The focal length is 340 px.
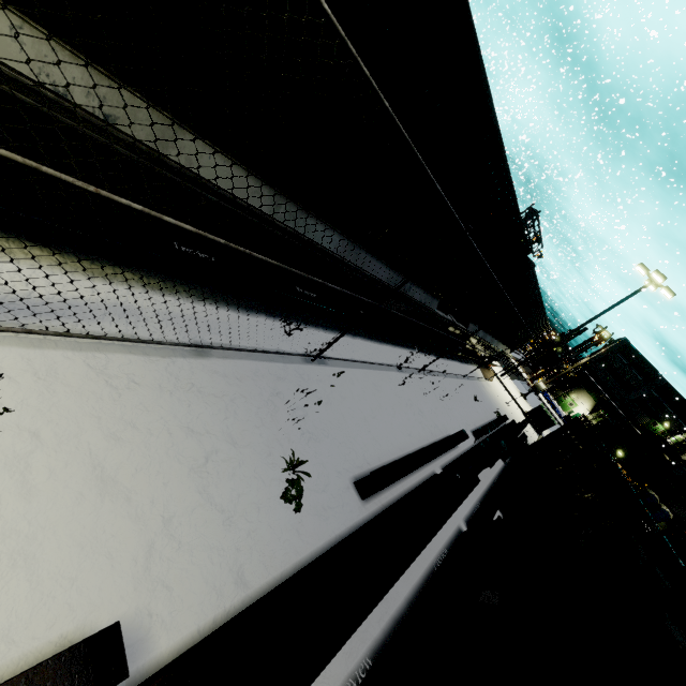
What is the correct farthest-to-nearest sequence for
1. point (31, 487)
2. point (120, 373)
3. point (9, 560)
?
1. point (120, 373)
2. point (31, 487)
3. point (9, 560)

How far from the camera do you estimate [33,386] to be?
2.55 metres

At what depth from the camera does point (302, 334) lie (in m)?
5.88

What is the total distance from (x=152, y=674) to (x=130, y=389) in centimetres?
204

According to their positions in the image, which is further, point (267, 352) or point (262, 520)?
point (267, 352)

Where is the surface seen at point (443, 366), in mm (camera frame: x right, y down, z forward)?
(3661, 842, 12531)

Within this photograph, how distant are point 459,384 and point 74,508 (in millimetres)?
12577

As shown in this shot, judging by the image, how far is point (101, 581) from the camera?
2.17 metres

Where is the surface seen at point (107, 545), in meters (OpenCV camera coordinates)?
(-1.58, 1.36, 2.31)

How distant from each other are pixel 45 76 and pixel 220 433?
118 inches

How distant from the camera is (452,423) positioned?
9562 millimetres

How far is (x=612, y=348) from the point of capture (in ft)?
194

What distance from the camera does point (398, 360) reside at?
9070 mm

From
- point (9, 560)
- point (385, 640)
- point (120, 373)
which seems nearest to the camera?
point (9, 560)

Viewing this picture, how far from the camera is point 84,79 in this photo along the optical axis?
2.25m

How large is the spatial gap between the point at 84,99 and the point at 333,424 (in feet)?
14.3

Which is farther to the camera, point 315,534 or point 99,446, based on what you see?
point 315,534

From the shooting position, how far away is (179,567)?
2.54 m

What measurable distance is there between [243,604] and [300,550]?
763 mm

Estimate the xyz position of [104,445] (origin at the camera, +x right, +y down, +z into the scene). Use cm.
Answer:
(-185, 79, 266)

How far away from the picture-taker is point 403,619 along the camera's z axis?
3.83 m

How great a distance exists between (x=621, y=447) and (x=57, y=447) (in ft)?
194

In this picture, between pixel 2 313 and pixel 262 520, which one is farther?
pixel 262 520
